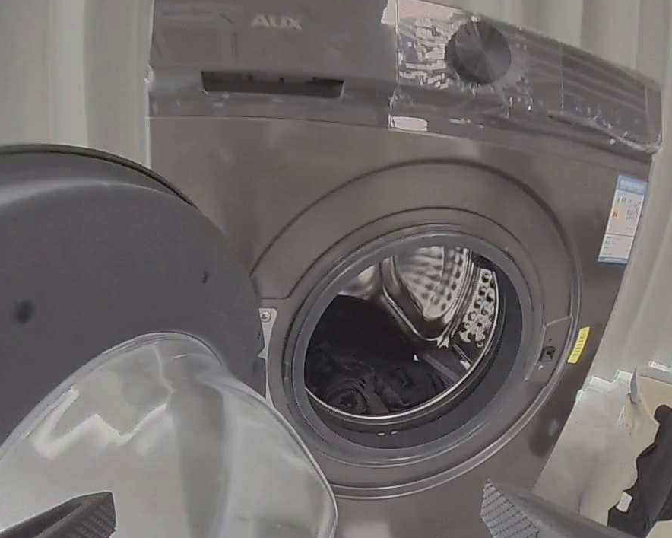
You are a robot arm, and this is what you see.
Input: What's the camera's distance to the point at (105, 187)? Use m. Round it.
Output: 0.14
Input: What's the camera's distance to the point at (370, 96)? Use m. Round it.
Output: 0.33
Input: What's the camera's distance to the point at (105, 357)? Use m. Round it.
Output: 0.14
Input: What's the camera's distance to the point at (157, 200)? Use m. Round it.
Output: 0.17
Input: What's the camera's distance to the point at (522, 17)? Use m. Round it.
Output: 0.78
